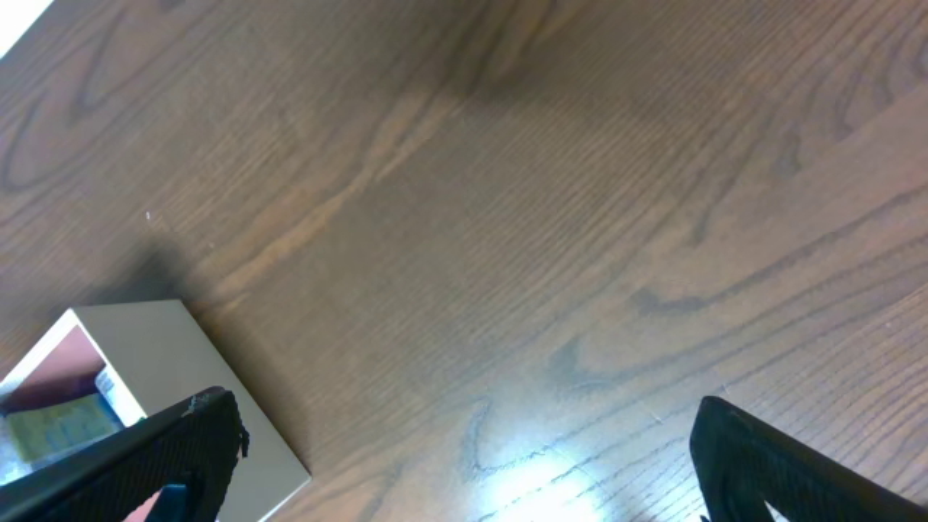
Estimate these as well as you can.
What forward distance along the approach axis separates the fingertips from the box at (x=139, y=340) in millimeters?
206 mm
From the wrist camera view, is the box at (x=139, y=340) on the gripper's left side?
yes
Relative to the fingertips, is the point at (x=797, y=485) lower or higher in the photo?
lower
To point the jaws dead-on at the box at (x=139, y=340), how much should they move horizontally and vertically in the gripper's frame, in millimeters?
230 mm left / 120 mm down
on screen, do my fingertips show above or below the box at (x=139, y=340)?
below
